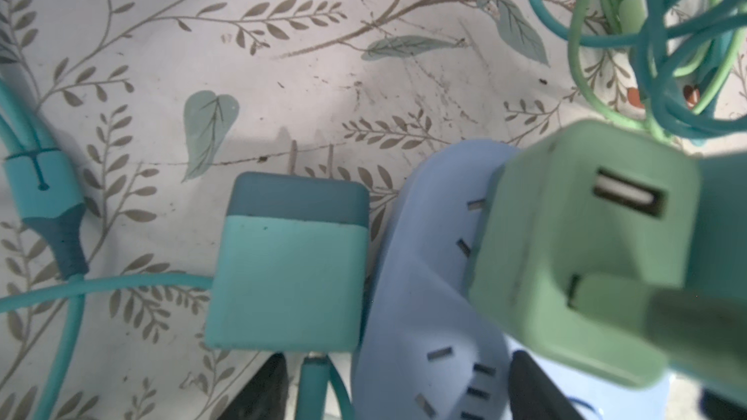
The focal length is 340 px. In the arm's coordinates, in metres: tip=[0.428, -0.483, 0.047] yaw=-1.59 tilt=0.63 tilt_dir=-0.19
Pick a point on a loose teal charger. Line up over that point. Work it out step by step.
Loose teal charger: pixel (290, 264)
Going straight down, the gripper lands at: (393, 374)
Offset right in the image ≈ -0.030 m
Offset up in the image ≈ 0.028 m
Image right, in the arm's axes = (cos(yaw), sin(yaw)) = (cos(-1.59), sin(-1.59)) = (-0.019, -1.000)
Image up, in the arm's axes = (-sin(yaw), cos(yaw)) = (1.000, -0.019)
Move = offset right × image right + offset up × image up = -0.030 × (-0.019, -1.000) + 0.028 × (1.000, -0.019) = (0.029, 0.029) m
Goal = tip + move = (0.428, -0.483) + (0.029, 0.029) = (0.457, -0.454) m
Length of the move = √(0.029² + 0.029²) = 0.041 m
Already lined up (within 0.02 m)? 0.041 ≥ 0.02, so no
